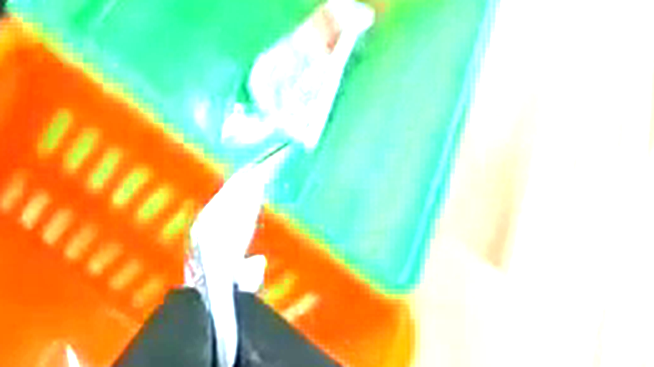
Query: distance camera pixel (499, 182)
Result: 33.2 cm, roughly.
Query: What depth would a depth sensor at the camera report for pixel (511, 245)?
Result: I'd estimate 31.9 cm.
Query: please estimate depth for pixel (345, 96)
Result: Looks like 29.3 cm.
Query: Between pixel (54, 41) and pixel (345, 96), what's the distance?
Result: Around 14.7 cm, point to point.
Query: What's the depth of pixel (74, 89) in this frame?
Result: Approximately 16.6 cm.
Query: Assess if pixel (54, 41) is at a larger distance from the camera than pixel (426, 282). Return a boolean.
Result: false
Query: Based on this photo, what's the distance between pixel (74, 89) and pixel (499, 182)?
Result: Estimated: 20.4 cm.
